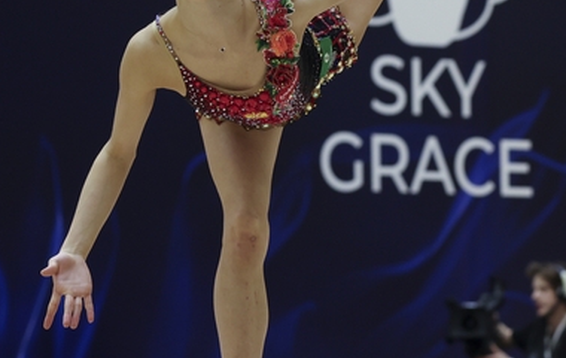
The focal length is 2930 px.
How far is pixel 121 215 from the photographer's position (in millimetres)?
12861

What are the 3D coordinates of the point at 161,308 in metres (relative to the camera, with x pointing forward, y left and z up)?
(12.85, 0.53, -0.56)

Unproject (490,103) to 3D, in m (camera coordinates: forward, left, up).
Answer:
(13.53, -0.96, 0.35)

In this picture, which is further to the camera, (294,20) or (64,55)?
(64,55)

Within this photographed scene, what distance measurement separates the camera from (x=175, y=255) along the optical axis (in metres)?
12.9

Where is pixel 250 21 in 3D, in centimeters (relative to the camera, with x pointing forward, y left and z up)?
(693, 8, 37)

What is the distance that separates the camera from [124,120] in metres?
7.17

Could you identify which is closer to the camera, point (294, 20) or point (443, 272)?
point (294, 20)

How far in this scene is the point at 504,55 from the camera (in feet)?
44.7

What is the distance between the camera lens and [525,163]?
13.6 meters

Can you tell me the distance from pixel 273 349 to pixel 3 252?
4.20ft

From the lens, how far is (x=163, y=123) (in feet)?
42.7

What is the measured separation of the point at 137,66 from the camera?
710 cm

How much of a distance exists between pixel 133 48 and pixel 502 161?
6.57 m

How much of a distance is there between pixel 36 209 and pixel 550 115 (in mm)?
2535

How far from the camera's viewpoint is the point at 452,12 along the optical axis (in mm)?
13492

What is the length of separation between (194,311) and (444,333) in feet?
3.93

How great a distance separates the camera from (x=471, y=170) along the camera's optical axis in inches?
529

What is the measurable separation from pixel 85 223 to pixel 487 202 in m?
6.73

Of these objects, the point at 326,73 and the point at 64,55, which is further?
the point at 64,55

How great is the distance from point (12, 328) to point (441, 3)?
8.28 feet
